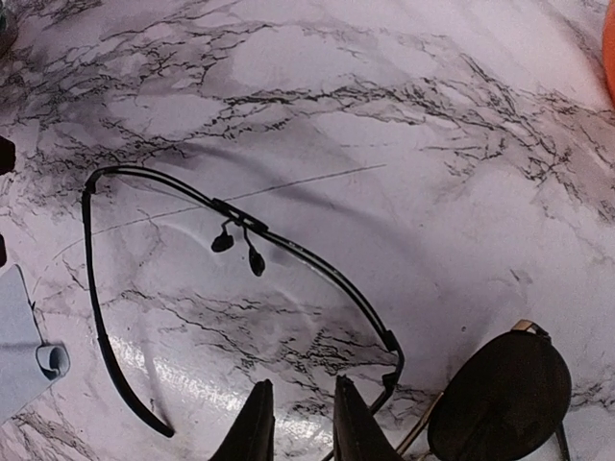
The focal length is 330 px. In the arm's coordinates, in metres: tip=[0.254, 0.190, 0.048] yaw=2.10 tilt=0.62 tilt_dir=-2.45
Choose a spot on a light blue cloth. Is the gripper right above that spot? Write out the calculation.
Light blue cloth: pixel (31, 365)
Where the gripper would land: (312, 364)
Error right in the picture ≈ -0.164 m
Error up in the picture ≈ -0.021 m
Picture right, in the arm's axes = (cos(yaw), sin(yaw)) = (cos(2.10), sin(2.10)) = (-0.505, 0.863)
Picture up, in the arm's axes = (-sin(yaw), cos(yaw)) = (-0.863, -0.505)
Move = error right · picture right + error up · picture up = -0.164 · (-0.505, 0.863) + (-0.021) · (-0.863, -0.505) = (0.101, -0.131) m
Target = tip + move = (0.254, 0.190) + (0.101, -0.131) = (0.355, 0.059) m
Length of the move = √(0.101² + (-0.131)²) = 0.165 m
Lined up (within 0.02 m)? 0.165 ≥ 0.02, so no
